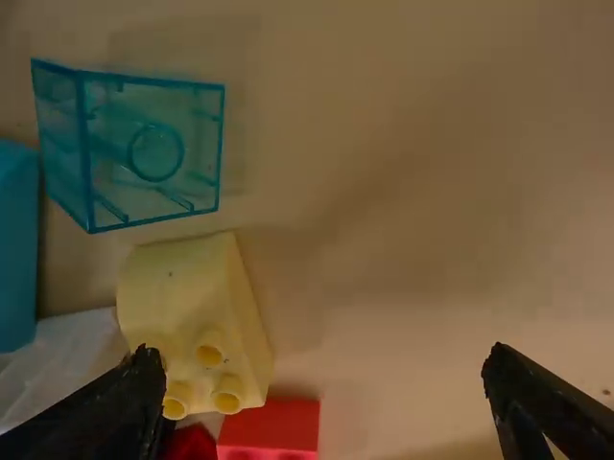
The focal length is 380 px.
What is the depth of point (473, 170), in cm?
9.9
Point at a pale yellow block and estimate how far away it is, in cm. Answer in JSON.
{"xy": [193, 307], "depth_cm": 10.5}
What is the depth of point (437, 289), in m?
0.113
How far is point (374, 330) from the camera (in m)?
0.120
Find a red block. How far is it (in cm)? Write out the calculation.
Position in the image: (271, 429)
Edges: (222, 427), (318, 427)
Size in the image = 318 − 222 = 96 px
Physical size ≈ 3.3 cm
Distance = focal length × physical size ÷ size in the image = 380 × 3.3 ÷ 96 = 13.1 cm
